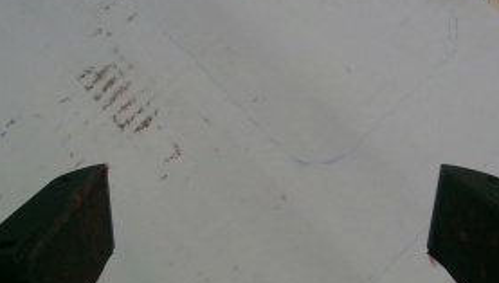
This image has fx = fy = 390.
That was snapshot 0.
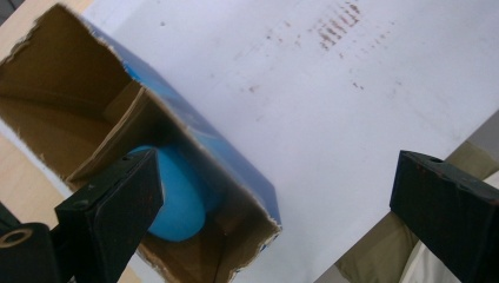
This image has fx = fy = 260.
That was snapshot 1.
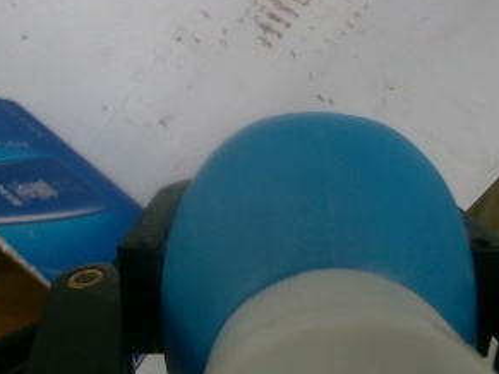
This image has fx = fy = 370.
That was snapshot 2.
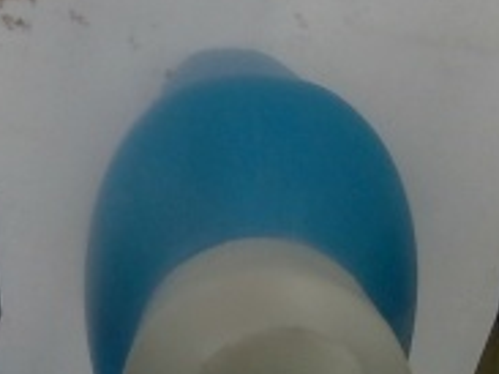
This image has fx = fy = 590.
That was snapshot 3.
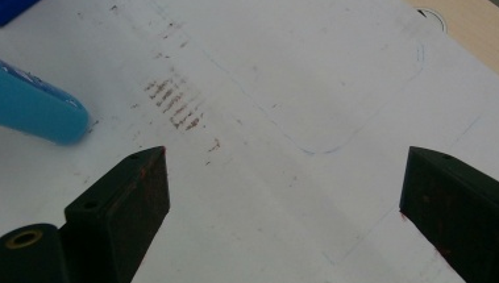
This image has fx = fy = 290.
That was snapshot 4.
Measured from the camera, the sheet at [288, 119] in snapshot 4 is 30.8 centimeters away.
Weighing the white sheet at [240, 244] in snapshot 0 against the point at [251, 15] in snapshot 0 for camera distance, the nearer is the white sheet at [240, 244] in snapshot 0.
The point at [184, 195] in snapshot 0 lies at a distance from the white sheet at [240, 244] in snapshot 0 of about 5.5 centimeters.
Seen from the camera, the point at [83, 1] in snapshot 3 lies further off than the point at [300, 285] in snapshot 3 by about 16.5 centimeters.
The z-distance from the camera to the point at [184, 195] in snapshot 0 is 29.2 centimeters.
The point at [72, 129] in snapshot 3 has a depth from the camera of 23.8 centimeters.
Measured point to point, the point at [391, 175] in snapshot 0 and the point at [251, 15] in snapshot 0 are 17.6 centimeters apart.
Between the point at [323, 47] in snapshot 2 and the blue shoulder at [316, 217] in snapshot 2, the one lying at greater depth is the point at [323, 47] in snapshot 2.
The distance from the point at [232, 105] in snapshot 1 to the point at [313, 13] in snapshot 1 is 16.9 centimeters.
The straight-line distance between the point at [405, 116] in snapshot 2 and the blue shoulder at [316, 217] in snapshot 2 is 28.2 centimeters.
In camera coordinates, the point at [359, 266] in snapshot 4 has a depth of 26.5 centimeters.
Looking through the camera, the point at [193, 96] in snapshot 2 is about 33.7 centimeters away.
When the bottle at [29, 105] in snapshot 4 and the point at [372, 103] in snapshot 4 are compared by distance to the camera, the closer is the bottle at [29, 105] in snapshot 4.
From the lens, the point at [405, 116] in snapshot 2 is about 31.7 centimeters away.
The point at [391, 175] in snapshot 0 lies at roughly 29.7 centimeters from the camera.
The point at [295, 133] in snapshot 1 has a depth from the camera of 35.4 centimeters.
